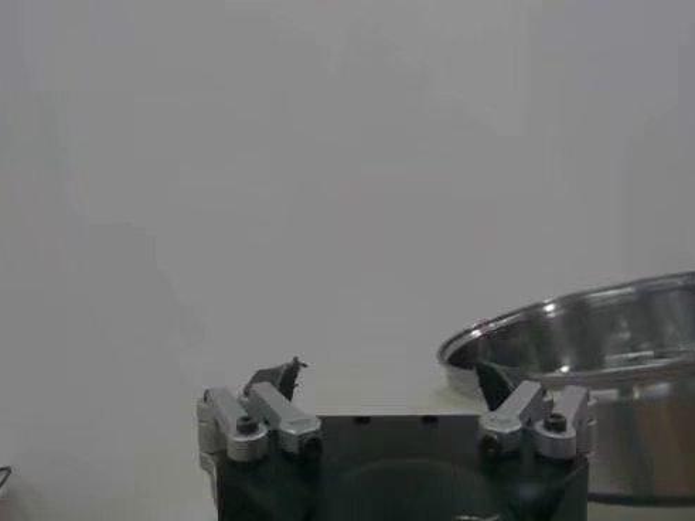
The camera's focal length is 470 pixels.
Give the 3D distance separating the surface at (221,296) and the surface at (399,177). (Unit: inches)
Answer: Best guess: 11.9 inches.
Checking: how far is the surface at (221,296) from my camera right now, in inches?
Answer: Roughly 25.8 inches from the viewpoint.
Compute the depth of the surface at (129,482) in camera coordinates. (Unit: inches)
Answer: Close to 25.7 inches.
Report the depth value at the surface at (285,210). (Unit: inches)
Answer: The depth is 25.9 inches.
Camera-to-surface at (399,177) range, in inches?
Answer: Around 26.1 inches.
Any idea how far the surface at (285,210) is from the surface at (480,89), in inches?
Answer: It's about 13.0 inches.
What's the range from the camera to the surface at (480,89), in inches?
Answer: It's about 26.2 inches away.
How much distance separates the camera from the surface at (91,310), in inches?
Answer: Roughly 25.5 inches from the viewpoint.
